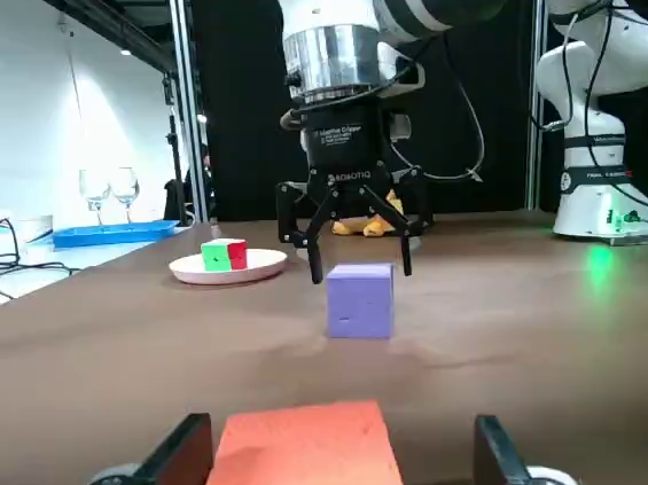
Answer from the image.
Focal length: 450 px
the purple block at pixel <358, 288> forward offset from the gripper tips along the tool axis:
26 cm
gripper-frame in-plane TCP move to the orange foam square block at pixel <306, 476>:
left 1 cm and down 1 cm
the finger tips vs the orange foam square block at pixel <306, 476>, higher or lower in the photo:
higher
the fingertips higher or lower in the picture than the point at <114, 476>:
higher
